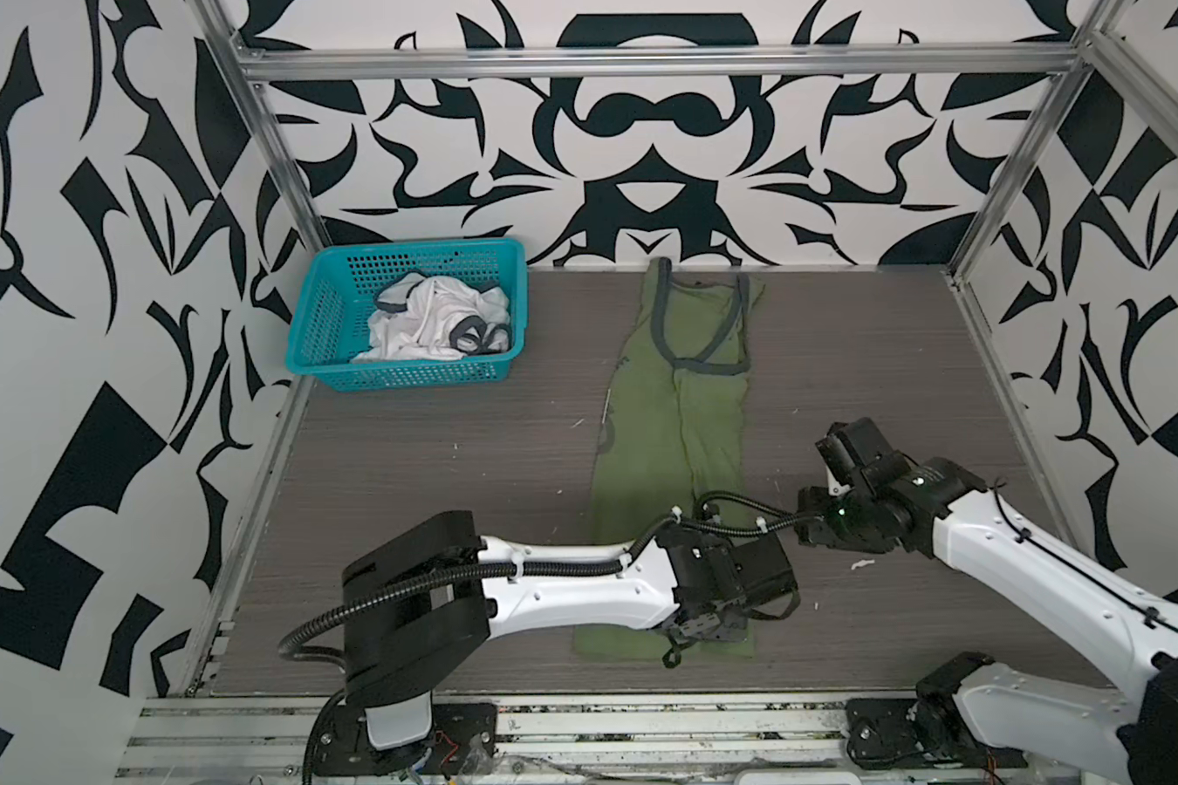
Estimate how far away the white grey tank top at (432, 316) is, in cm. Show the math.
Endpoints: (432, 271), (432, 362)
True span ~ 13.9 cm
Span in the image = 362 - 271 = 91 px
Focal length ~ 660 px
Distance from the camera = focal length * true span / span in the image = 660 * 13.9 / 91 = 100.8 cm
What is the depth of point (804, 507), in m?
0.782
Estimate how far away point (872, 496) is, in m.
0.654
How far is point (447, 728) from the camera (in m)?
0.753
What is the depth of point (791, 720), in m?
0.768
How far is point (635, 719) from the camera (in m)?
0.776
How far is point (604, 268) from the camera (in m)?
1.277
